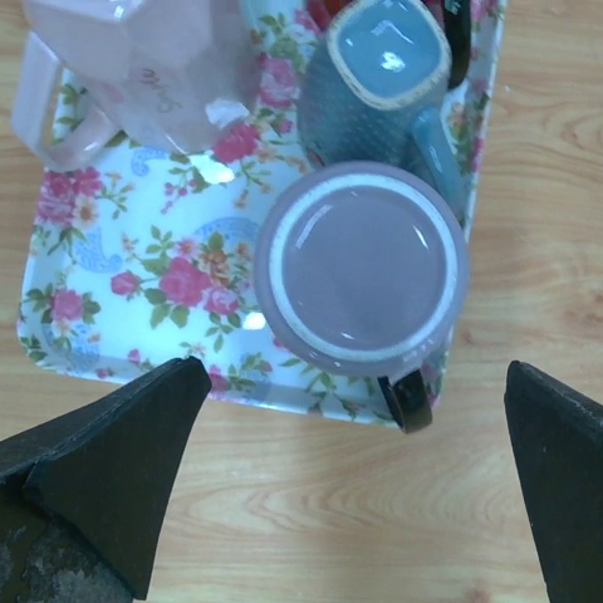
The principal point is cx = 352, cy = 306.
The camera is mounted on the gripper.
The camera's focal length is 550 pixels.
Q1. What would the camera-frame (x right, y down, z forward) coordinates of the mug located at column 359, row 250 be, in cm, if you shifted the origin to the gripper's fingertips?
A1. (0.4, -3.8, 5.3)

Q2. from the fingertips to the handle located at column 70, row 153, what's the x, y, z offset in cm? axes are x right, y down, z forward.
A2. (-13.4, -9.1, 10.9)

